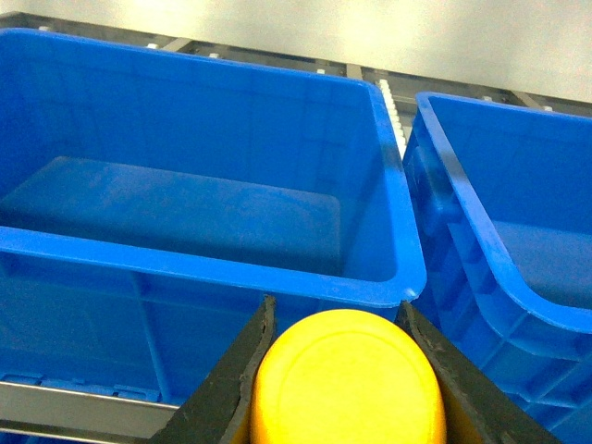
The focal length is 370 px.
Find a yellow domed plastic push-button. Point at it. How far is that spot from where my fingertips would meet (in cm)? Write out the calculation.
Where the fingertips would meet: pixel (336, 316), depth ≈ 10.1 cm
Yellow domed plastic push-button: pixel (344, 378), depth ≈ 7.0 cm
Forward = object depth - fingertip depth = 7.0 - 10.1 = -3.1 cm
Right of the fingertips ≈ -0.1 cm
Down from the fingertips ≈ 0.5 cm
Total distance = sqrt(forward^2 + right^2 + down^2) = sqrt((-3.1)^2 + (-0.1)^2 + 0.5^2) = 3.1 cm
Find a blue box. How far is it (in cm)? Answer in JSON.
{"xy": [500, 173], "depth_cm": 47.3}
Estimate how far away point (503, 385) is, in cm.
22.4
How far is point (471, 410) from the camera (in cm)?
6.5
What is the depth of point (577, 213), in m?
0.505
